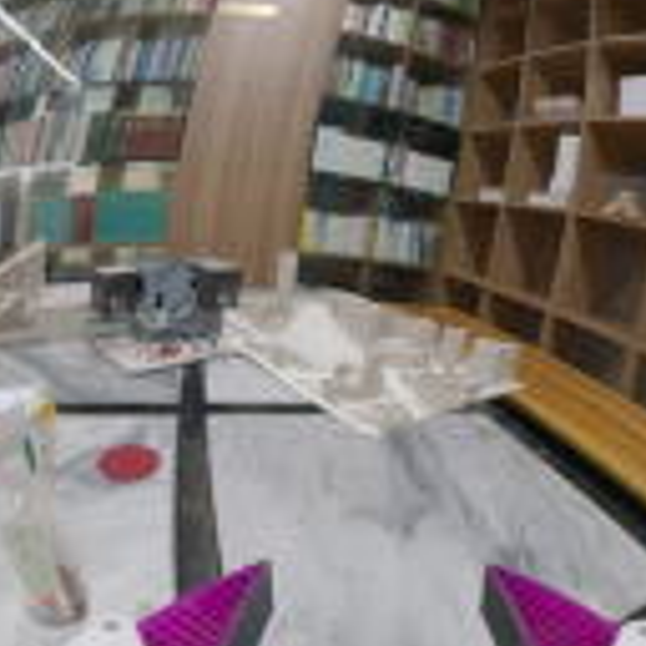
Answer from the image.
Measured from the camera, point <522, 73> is 2221 mm away.
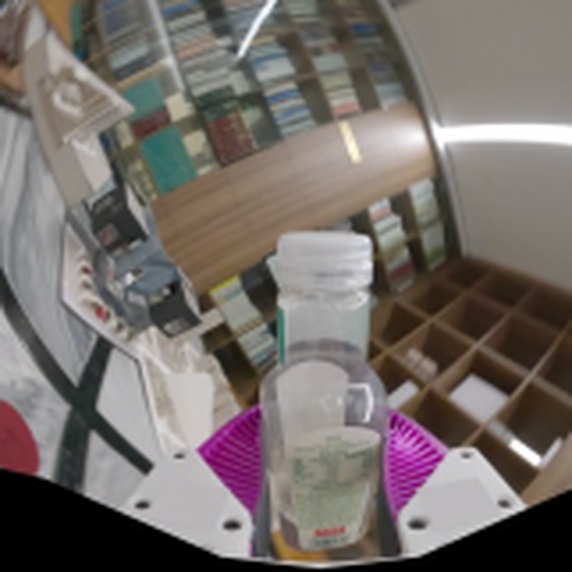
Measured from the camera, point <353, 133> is 2275 mm away.
